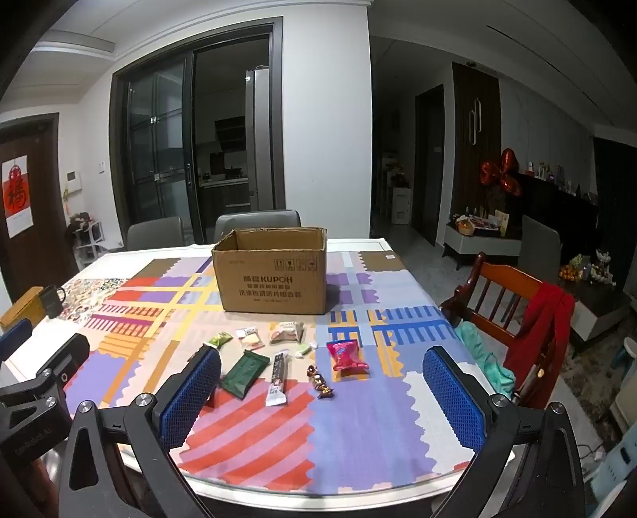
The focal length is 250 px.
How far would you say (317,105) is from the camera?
1354 mm

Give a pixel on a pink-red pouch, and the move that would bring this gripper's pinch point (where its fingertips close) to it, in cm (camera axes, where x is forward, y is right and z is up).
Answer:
(347, 356), offset (25.6, 4.1, -9.6)

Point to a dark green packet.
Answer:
(244, 373)

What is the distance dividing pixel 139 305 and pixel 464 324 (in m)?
0.923

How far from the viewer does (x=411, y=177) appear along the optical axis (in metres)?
3.466

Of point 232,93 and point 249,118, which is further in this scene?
point 232,93

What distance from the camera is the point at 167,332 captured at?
46.4cm

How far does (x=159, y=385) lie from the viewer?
335 mm

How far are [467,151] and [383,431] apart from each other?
281.7cm

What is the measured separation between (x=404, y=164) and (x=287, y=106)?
2.865 m

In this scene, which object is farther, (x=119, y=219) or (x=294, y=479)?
(x=119, y=219)

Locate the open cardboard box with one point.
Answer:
(271,275)

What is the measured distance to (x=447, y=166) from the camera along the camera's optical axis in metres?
2.384

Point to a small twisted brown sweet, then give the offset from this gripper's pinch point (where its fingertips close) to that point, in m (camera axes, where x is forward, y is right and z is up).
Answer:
(319, 383), offset (0.220, -0.005, -0.130)

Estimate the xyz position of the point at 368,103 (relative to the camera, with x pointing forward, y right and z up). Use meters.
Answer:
(1.350, 0.313, 1.155)

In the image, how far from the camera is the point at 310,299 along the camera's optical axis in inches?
20.18

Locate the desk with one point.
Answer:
[247, 484]

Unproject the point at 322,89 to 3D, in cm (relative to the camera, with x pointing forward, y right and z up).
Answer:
(129.8, 0.0, 123.6)

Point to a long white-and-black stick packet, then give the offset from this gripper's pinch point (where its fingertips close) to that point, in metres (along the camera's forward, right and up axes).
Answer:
(278,377), offset (0.230, -0.071, -0.125)

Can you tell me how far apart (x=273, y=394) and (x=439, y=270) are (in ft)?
7.913

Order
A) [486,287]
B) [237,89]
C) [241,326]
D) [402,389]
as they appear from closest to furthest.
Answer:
[402,389]
[241,326]
[486,287]
[237,89]

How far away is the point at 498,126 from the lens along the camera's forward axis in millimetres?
1890

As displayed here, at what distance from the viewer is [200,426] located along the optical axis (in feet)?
0.914
